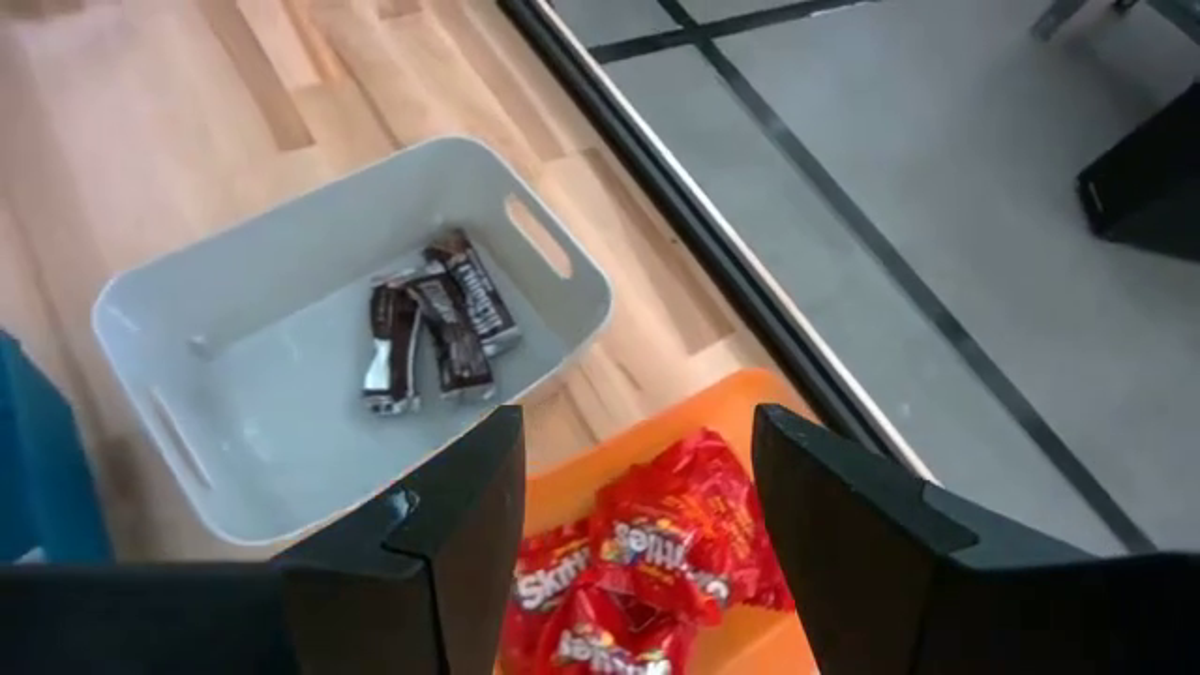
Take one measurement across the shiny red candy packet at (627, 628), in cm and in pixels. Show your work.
Real size: about 6.8 cm
Edge pixels: (546, 628), (694, 628)
Apparent size = 694 - 546 = 148 px
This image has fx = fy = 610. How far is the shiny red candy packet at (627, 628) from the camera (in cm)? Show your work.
Distance = focal length * real size / apparent size = 610 * 6.8 / 148 = 28.0 cm
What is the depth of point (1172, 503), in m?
1.490
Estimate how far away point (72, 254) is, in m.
0.334
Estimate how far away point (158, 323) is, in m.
0.274
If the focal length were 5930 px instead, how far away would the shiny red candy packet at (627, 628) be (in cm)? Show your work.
Distance = focal length * real size / apparent size = 5930 * 6.8 / 148 = 272.5 cm
